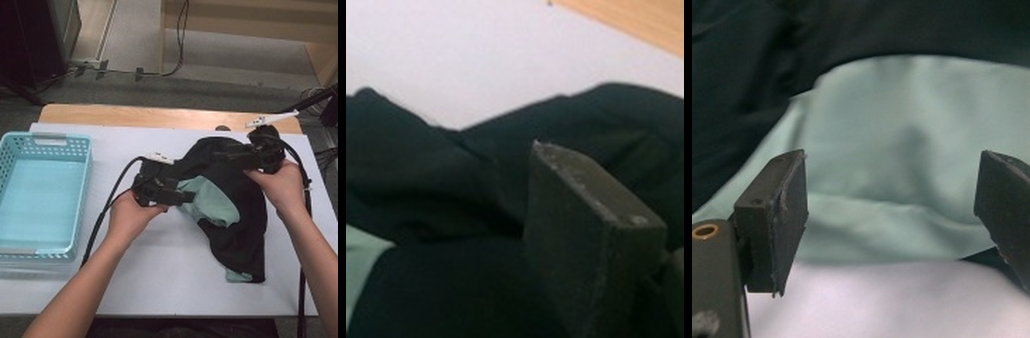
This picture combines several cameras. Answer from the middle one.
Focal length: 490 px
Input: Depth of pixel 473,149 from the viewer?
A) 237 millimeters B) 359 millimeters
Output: A) 237 millimeters
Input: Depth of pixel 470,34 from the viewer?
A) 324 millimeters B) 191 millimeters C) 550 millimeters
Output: A) 324 millimeters
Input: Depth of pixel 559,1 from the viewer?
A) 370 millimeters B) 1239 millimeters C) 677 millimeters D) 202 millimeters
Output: A) 370 millimeters
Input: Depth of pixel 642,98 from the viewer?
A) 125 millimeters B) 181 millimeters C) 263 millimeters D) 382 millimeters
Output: C) 263 millimeters
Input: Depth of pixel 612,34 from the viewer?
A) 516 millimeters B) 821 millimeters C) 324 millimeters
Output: C) 324 millimeters
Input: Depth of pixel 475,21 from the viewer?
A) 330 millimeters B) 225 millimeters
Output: A) 330 millimeters
